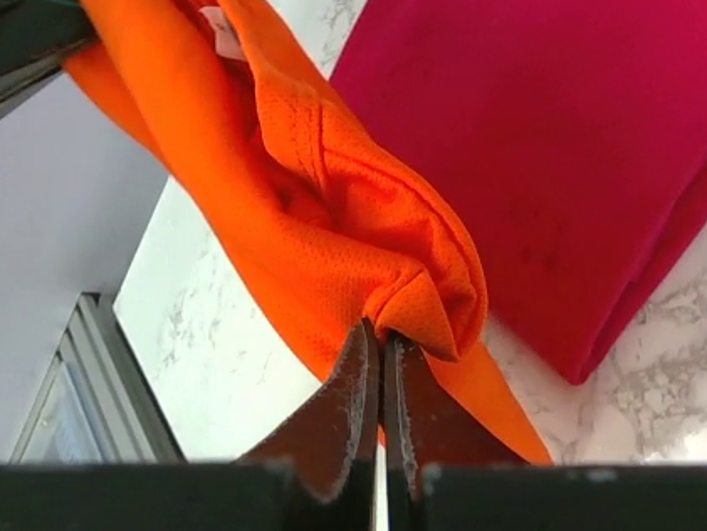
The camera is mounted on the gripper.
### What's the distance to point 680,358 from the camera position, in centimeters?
25cm or so.

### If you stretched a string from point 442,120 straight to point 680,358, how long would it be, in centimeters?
It's about 16cm.

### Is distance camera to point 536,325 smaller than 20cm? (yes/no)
no

